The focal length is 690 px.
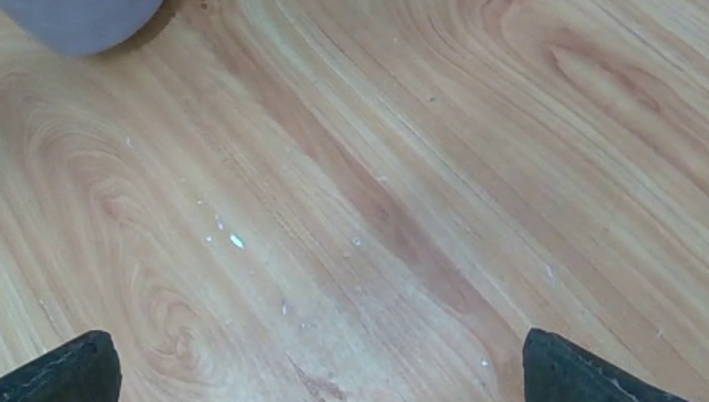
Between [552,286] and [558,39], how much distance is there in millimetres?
97

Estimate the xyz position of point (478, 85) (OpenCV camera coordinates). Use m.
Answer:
(0.049, -0.045, 0.279)

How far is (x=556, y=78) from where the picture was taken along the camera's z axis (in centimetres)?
27.0

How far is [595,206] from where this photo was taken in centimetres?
25.2

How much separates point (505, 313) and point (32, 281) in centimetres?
22.1

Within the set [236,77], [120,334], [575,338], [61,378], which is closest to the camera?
[61,378]

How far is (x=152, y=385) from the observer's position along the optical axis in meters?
0.283

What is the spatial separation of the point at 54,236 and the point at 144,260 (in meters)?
0.054

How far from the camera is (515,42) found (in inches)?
11.02

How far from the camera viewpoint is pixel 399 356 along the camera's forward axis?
0.840 ft

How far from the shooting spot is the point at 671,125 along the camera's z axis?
0.828 feet

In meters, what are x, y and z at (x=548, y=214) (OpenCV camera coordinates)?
(0.071, 0.005, 0.256)

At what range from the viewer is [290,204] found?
0.289m

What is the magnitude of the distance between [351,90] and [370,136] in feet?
0.077

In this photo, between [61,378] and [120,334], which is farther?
[120,334]

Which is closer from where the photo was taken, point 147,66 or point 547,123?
point 547,123

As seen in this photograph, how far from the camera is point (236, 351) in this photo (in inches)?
10.89

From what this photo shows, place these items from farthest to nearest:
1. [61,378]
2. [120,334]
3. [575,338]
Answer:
[120,334] > [575,338] > [61,378]

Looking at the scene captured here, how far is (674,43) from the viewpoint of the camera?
0.261 meters

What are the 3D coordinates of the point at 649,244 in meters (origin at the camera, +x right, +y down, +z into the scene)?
(0.102, 0.016, 0.242)

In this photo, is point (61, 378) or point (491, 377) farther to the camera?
point (491, 377)

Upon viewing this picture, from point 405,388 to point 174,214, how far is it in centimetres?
13.0

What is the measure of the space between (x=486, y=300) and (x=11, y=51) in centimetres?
28.4
